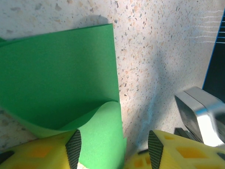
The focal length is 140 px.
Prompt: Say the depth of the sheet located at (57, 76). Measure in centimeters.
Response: 7 cm

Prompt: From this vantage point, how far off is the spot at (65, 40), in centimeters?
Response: 7 cm

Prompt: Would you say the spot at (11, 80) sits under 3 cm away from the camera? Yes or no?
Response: no

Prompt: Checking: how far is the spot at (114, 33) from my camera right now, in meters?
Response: 0.10 m

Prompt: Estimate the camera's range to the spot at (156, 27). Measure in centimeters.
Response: 14 cm

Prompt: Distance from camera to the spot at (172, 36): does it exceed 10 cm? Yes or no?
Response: yes

